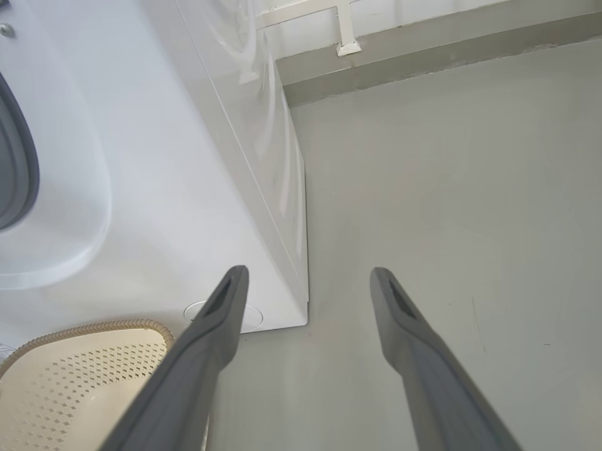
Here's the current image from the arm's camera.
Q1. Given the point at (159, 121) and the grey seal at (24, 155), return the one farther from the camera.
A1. The grey seal at (24, 155)

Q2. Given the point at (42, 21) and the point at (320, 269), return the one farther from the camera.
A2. The point at (320, 269)

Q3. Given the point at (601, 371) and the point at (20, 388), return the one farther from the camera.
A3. The point at (20, 388)

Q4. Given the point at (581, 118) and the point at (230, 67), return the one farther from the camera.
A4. The point at (581, 118)

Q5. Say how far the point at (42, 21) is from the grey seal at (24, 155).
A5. About 131 mm

